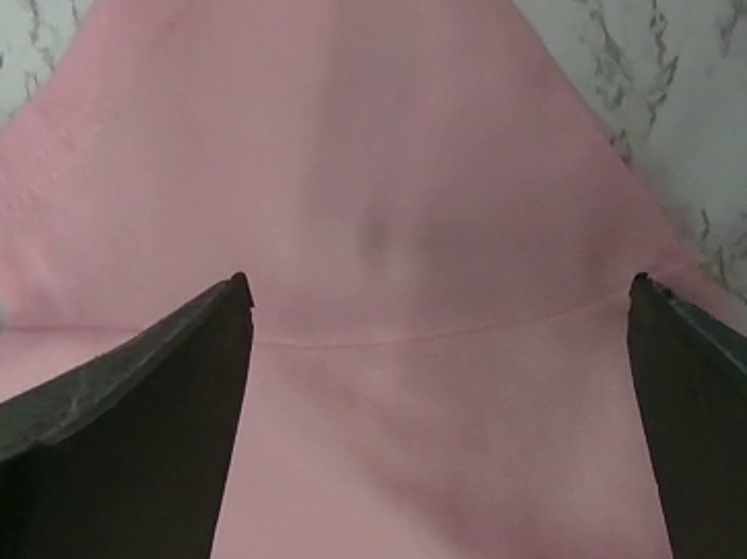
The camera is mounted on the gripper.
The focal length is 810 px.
Estimate the camera's range to the pink cloth located at (302, 95).
A: 0.330 m
B: 0.182 m
B
Does the end effector need a leftward or rightward shift to align with the pink cloth located at (302, 95)?
A: right
B: left
B
